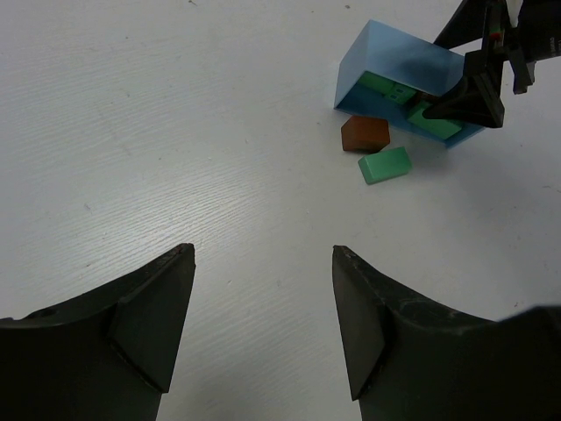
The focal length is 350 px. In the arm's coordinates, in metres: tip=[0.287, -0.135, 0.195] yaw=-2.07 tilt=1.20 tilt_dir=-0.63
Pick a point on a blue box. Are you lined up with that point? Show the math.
Blue box: at (384, 52)
Where the gripper would land if it went straight down: (209, 287)
Gap right in the picture ≈ 0.158 m
Gap up in the picture ≈ 0.237 m
Picture right, in the arm's axes = (cos(yaw), sin(yaw)) = (cos(-2.07), sin(-2.07)) = (-0.479, -0.878)
Picture up, in the arm's axes = (-sin(yaw), cos(yaw)) = (0.878, -0.479)
Move = gap right * picture right + gap up * picture up = 0.158 * (-0.479, -0.878) + 0.237 * (0.878, -0.479) = (0.132, -0.252) m
Target = tip + move = (0.287, -0.135) + (0.132, -0.252) = (0.419, -0.387) m
Length of the move = sqrt(0.132^2 + (-0.252)^2) = 0.284 m
Lined up (within 0.02 m)? 0.284 >= 0.02, so no
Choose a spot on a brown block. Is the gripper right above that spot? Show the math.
Brown block: at (363, 133)
Where the gripper would land if it went straight down: (209, 287)
Gap right in the picture ≈ 0.153 m
Gap up in the picture ≈ 0.164 m
Picture right, in the arm's axes = (cos(yaw), sin(yaw)) = (cos(-2.07), sin(-2.07)) = (-0.479, -0.878)
Picture up, in the arm's axes = (-sin(yaw), cos(yaw)) = (0.878, -0.479)
Move = gap right * picture right + gap up * picture up = 0.153 * (-0.479, -0.878) + 0.164 * (0.878, -0.479) = (0.071, -0.213) m
Target = tip + move = (0.287, -0.135) + (0.071, -0.213) = (0.358, -0.348) m
Length of the move = sqrt(0.071^2 + (-0.213)^2) = 0.225 m
Lined up (within 0.02 m)? 0.225 >= 0.02, so no
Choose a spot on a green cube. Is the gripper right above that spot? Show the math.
Green cube: at (382, 166)
Where the gripper would land if it went straight down: (209, 287)
Gap right in the picture ≈ 0.185 m
Gap up in the picture ≈ 0.137 m
Picture right, in the arm's axes = (cos(yaw), sin(yaw)) = (cos(-2.07), sin(-2.07)) = (-0.479, -0.878)
Picture up, in the arm's axes = (-sin(yaw), cos(yaw)) = (0.878, -0.479)
Move = gap right * picture right + gap up * picture up = 0.185 * (-0.479, -0.878) + 0.137 * (0.878, -0.479) = (0.032, -0.228) m
Target = tip + move = (0.287, -0.135) + (0.032, -0.228) = (0.319, -0.363) m
Length of the move = sqrt(0.032^2 + (-0.228)^2) = 0.230 m
Lined up (within 0.02 m)? 0.230 >= 0.02, so no
